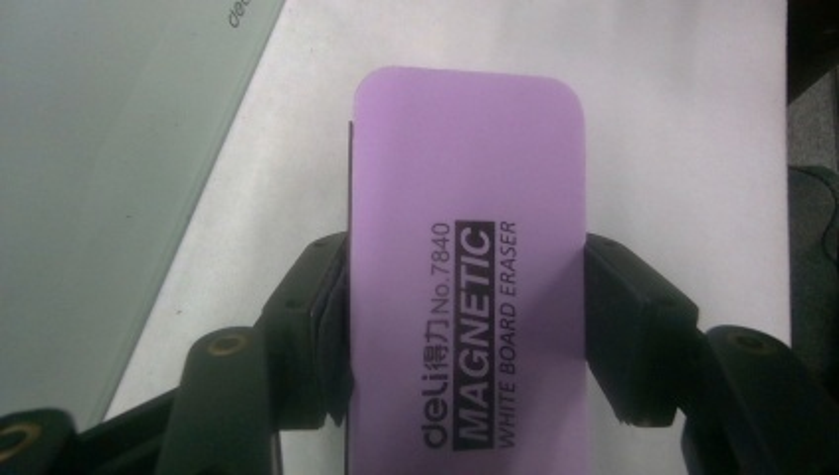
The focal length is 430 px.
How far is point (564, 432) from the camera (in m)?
0.078
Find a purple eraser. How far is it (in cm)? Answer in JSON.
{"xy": [467, 212], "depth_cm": 7.9}
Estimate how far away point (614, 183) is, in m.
0.147
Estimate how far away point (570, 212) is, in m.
0.082
